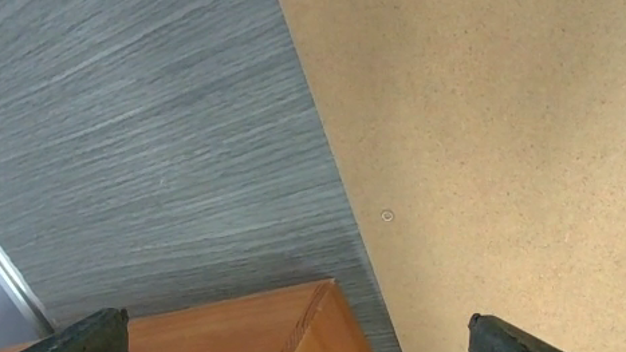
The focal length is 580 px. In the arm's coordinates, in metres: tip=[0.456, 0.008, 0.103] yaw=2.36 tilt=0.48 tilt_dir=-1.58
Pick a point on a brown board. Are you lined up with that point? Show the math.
Brown board: at (593, 86)
Going straight down, the gripper lands at: (373, 194)
Offset right in the image ≈ 0.063 m
Offset up in the image ≈ 0.047 m
Image right, in the arm's axes = (cos(yaw), sin(yaw)) = (cos(2.36), sin(2.36)) = (-0.710, 0.704)
Image up, in the arm's axes = (-sin(yaw), cos(yaw)) = (-0.704, -0.710)
Move = offset right * image right + offset up * image up = 0.063 * (-0.710, 0.704) + 0.047 * (-0.704, -0.710) = (-0.078, 0.011) m
Target = tip + move = (0.456, 0.008) + (-0.078, 0.011) = (0.378, 0.019) m
Distance to move = sqrt((-0.078)^2 + 0.011^2) = 0.079 m
Lined up (within 0.02 m)? 0.079 >= 0.02, so no
